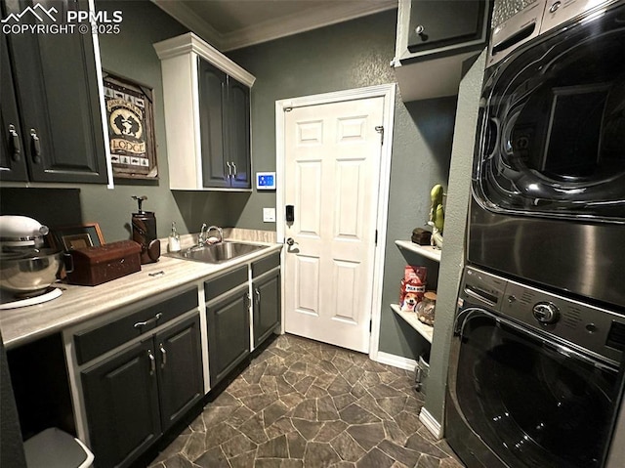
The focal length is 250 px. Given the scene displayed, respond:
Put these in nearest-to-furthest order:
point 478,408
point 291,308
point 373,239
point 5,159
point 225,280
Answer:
1. point 5,159
2. point 478,408
3. point 225,280
4. point 373,239
5. point 291,308

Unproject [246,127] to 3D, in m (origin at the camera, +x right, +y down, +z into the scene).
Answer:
(-0.59, -0.95, 2.27)

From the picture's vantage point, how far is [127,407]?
1.13m

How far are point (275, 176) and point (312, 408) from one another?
1.81 metres

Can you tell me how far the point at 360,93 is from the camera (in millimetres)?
1918

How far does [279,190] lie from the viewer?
2.30 m

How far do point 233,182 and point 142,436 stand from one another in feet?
5.59

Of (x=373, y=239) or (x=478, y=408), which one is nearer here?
(x=478, y=408)

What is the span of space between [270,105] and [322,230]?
120 cm

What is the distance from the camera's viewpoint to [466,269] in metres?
1.17

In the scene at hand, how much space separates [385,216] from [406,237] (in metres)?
0.23

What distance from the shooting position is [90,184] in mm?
1183

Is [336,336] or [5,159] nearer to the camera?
[5,159]

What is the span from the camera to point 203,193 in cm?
228

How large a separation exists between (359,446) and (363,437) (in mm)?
62

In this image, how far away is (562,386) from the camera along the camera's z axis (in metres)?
0.86

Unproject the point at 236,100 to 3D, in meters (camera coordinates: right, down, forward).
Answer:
(-0.63, -1.11, 2.11)

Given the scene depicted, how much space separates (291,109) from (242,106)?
43 cm

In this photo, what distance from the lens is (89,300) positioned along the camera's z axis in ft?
3.51

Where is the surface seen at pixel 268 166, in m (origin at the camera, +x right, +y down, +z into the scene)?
(-0.41, -0.62, 2.34)

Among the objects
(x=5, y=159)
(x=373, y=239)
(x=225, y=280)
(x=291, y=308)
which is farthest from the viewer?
(x=291, y=308)

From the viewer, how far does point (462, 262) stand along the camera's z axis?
4.05 ft
